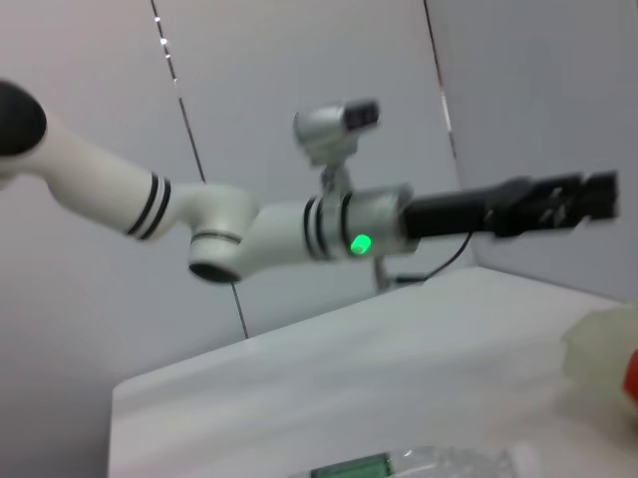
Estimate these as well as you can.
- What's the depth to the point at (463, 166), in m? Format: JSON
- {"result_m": 0.949}
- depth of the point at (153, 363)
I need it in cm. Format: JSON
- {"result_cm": 86.9}
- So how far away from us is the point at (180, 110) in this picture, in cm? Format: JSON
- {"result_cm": 82.6}
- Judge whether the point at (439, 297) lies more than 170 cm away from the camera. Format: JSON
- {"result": false}
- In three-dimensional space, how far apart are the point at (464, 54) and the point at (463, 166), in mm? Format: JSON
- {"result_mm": 174}
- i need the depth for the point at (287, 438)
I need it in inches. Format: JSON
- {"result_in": 22.9}
